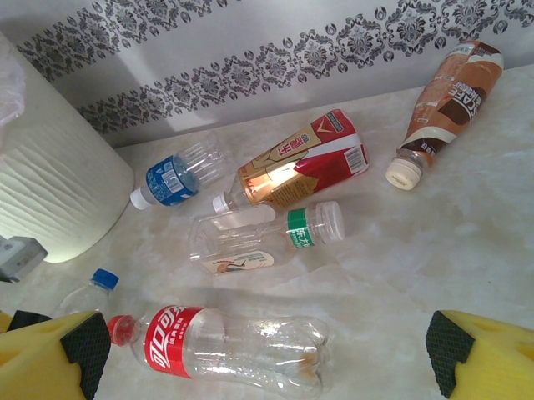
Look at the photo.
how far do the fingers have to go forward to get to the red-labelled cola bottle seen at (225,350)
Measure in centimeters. 13.3
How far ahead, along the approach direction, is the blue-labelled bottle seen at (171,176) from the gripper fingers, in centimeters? 34.9
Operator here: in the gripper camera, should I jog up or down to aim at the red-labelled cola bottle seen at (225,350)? down
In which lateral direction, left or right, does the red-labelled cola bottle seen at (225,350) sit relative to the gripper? left
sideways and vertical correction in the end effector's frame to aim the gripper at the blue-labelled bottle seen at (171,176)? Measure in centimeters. 12.9 to the left, 8.8 down
